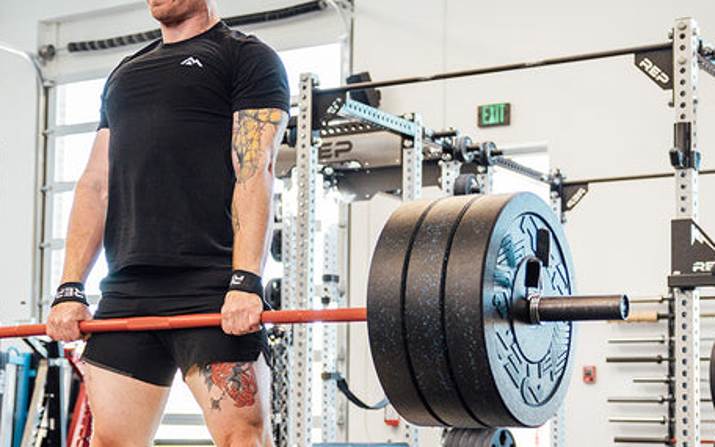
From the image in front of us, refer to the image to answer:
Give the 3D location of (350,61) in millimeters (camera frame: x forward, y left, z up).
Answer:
(9420, 58, 1142)

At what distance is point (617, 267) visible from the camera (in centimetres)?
837

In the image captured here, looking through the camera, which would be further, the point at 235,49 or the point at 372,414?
the point at 372,414

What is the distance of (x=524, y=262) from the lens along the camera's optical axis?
7.02 feet

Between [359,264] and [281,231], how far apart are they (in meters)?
3.07

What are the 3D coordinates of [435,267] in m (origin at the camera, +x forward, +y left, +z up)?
(2.02, -0.12, -0.07)

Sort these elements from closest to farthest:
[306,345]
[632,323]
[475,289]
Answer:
[475,289]
[306,345]
[632,323]

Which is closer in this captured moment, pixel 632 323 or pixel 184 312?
pixel 184 312

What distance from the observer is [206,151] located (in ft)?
7.25

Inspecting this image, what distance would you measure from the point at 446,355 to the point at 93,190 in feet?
2.46

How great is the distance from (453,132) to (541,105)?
9.24ft

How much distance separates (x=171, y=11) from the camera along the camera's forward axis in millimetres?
2270

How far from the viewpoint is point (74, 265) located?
7.68 feet

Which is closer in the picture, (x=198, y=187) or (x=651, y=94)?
(x=198, y=187)

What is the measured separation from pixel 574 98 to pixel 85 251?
6547 mm

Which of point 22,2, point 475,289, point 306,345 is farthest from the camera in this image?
point 22,2

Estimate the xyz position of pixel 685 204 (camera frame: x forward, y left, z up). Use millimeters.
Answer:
(4430, -1053, 58)

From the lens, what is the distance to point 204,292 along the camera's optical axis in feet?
7.11

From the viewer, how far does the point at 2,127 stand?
10.9m

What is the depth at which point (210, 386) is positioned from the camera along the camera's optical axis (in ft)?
6.94

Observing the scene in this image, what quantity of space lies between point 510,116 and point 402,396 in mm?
6864

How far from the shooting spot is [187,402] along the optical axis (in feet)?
34.1

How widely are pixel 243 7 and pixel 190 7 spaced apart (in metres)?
7.99
